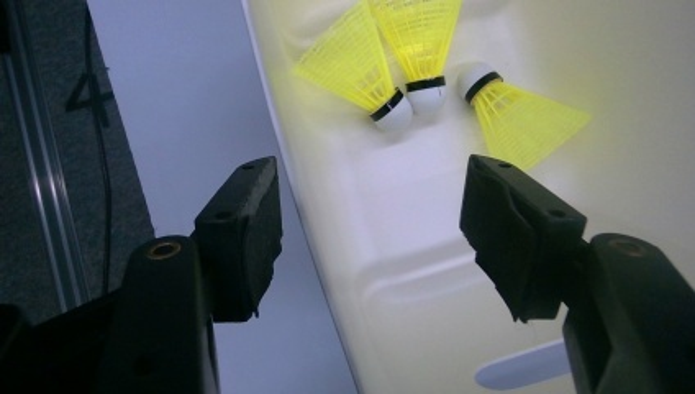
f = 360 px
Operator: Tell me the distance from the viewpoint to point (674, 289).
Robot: From where the picture was taken, point (674, 289) is about 62 millimetres away.
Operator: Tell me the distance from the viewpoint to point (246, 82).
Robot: From where the picture was taken, point (246, 82) is about 262 millimetres away.
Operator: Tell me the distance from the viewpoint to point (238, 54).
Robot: From where the picture was taken, point (238, 54) is about 263 millimetres away.
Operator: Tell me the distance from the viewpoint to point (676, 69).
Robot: From where the picture was taken, point (676, 69) is about 267 millimetres away.
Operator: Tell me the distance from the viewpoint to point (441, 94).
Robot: From where the picture was taken, point (441, 94) is about 237 millimetres away.
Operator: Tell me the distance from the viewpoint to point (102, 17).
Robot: From where the picture was taken, point (102, 17) is about 262 millimetres away.
